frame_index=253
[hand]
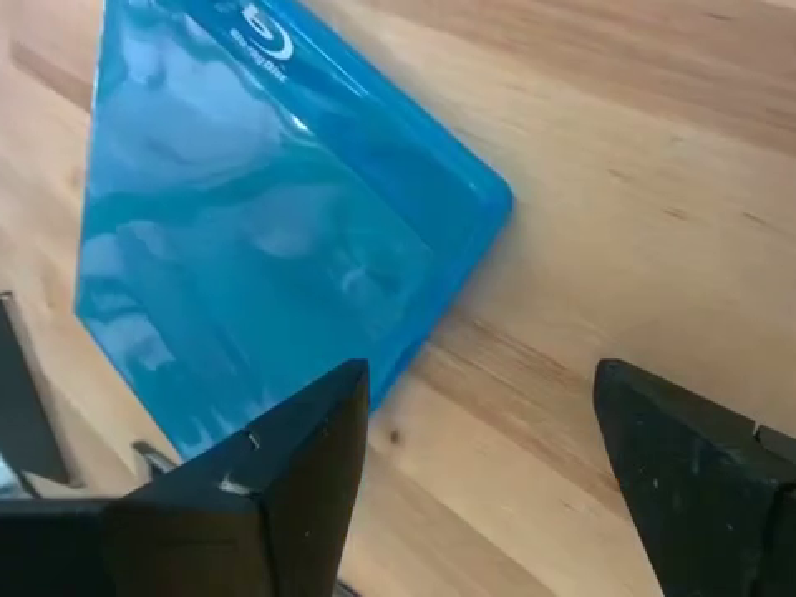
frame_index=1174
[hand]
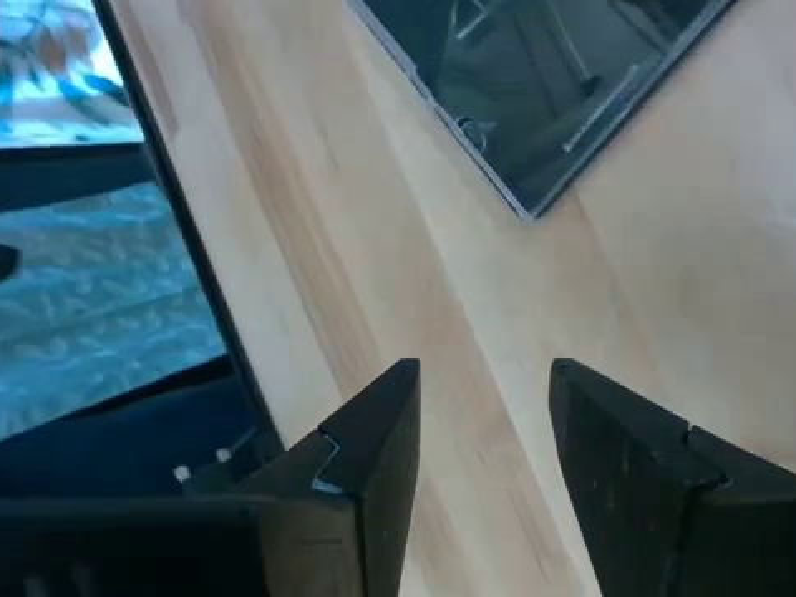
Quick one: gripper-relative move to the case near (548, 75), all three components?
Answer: 0.011 meters to the right, then 0.060 meters up, then 0.031 meters forward
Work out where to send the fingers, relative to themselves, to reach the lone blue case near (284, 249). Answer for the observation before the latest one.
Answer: 0.052 meters to the left, then 0.020 meters up, then 0.037 meters forward
